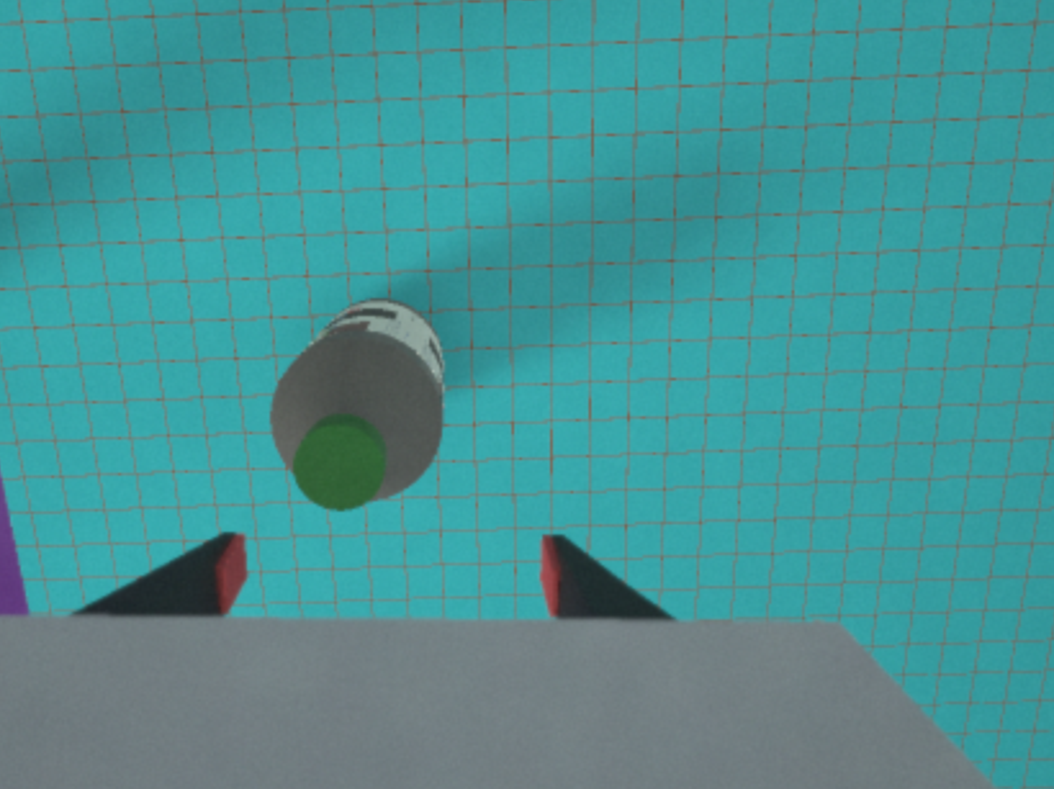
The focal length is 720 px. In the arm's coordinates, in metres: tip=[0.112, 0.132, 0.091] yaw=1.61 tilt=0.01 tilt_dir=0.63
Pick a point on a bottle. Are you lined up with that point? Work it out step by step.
Bottle: pixel (358, 399)
Where the gripper would land: (416, 388)
Offset right in the picture ≈ -0.020 m
Offset up in the picture ≈ 0.001 m
Picture right, in the arm's axes = (cos(yaw), sin(yaw)) = (cos(1.61), sin(1.61)) = (-0.039, 0.999)
Picture up, in the arm's axes = (-sin(yaw), cos(yaw)) = (-0.999, -0.039)
Move = offset right × picture right + offset up × picture up = -0.020 × (-0.039, 0.999) + 0.001 × (-0.999, -0.039) = (0.000, -0.020) m
Goal = tip + move = (0.112, 0.132) + (0.000, -0.020) = (0.112, 0.112) m
Length of the move = √(0.000² + (-0.020)²) = 0.02000 m
Lined up (within 0.02 m)? 0.02000 ≥ 0.02, so no
